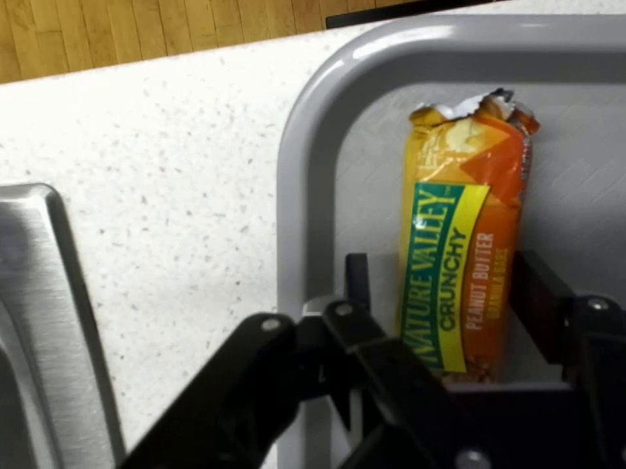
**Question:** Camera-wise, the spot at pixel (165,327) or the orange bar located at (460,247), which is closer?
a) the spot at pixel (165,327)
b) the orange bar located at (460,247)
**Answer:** b) the orange bar located at (460,247)

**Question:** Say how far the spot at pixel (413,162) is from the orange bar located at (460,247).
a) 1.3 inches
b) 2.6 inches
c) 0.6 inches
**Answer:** a) 1.3 inches

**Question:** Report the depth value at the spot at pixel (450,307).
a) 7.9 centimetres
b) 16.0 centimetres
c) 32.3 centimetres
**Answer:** b) 16.0 centimetres

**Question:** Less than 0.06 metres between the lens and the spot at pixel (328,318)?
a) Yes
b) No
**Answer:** b) No

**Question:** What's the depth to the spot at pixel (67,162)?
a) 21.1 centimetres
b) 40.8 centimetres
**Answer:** a) 21.1 centimetres

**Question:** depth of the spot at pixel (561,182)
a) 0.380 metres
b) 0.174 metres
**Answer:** b) 0.174 metres

